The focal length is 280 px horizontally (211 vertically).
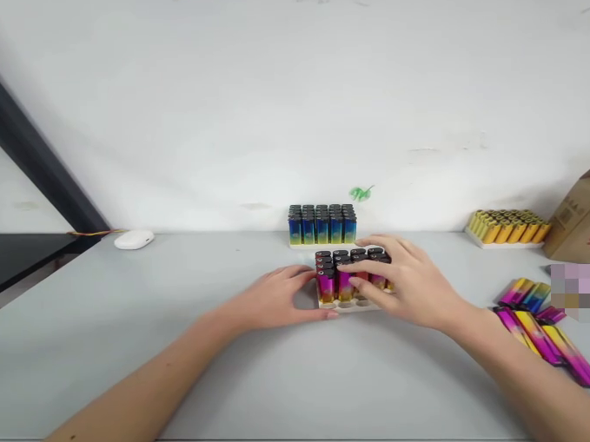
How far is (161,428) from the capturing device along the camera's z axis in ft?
0.751

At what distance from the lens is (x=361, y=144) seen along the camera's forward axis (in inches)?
17.78

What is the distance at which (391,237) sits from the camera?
29.4cm

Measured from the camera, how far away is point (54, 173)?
51.4 cm

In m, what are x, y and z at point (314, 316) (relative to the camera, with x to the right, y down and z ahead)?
(0.025, 0.152, 0.324)

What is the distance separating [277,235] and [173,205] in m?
0.213

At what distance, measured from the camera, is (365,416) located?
23.1cm

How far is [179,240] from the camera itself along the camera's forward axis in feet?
1.825

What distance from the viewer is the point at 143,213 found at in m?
0.589

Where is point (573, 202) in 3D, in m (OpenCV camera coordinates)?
(0.442, -0.041, 0.382)

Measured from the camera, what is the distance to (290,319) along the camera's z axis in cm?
31.3

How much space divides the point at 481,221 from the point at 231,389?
1.600ft

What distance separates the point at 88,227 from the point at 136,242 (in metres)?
0.132

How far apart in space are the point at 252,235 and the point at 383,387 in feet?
1.275

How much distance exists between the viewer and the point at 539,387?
179 mm

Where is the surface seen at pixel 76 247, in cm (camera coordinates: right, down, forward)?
(-38.4, 6.6, 55.7)
